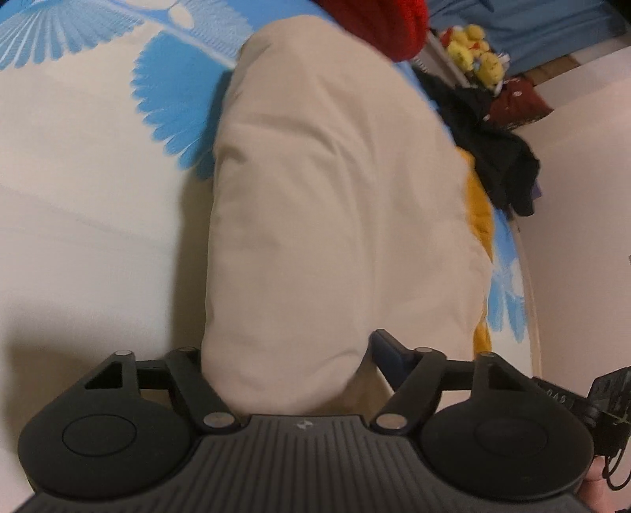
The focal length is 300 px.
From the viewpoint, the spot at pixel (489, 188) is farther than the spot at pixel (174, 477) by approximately 80.9 cm.
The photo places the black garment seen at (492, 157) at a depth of 82.6 cm.
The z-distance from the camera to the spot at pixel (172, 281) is 12.9 cm.
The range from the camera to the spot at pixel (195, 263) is 14.0 cm.
